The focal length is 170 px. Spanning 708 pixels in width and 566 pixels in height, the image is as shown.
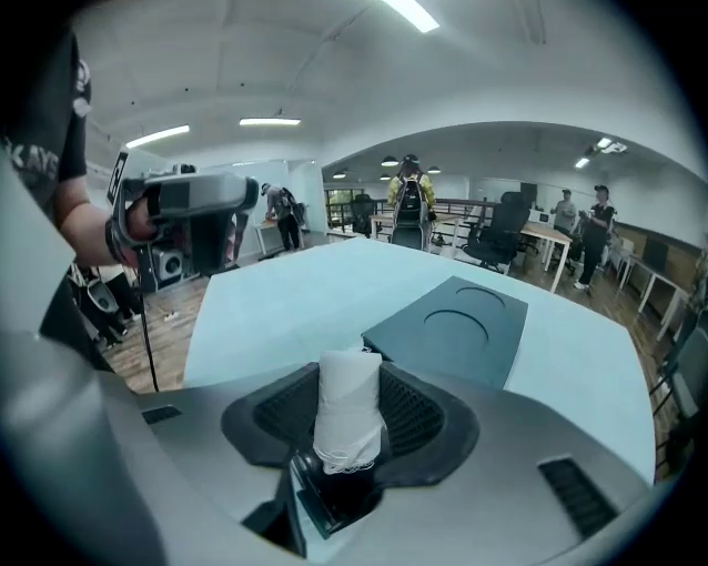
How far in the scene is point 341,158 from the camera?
374.1 centimetres

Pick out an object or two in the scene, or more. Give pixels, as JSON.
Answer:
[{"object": "small white roll", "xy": [350, 412]}]

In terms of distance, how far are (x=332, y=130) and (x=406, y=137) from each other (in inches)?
95.43

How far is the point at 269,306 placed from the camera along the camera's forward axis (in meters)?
0.382

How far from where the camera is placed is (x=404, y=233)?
1.581 m

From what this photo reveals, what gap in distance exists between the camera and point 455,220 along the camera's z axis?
215.5cm

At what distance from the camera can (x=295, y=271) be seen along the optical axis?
574 mm

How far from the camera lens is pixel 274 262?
0.676 m

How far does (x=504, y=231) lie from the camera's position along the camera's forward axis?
1334 mm

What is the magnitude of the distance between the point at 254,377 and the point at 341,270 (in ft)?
1.333

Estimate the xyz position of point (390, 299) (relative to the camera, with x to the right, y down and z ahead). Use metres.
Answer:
(0.085, 0.038, 0.389)

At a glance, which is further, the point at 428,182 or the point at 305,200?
the point at 305,200

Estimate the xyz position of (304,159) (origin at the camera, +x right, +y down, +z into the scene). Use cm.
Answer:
(-140.7, -355.7, 404.8)

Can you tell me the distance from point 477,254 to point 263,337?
2054 millimetres

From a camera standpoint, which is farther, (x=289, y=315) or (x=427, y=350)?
(x=289, y=315)

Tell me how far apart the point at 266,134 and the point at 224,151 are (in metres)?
1.170

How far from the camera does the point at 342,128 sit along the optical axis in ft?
10.832
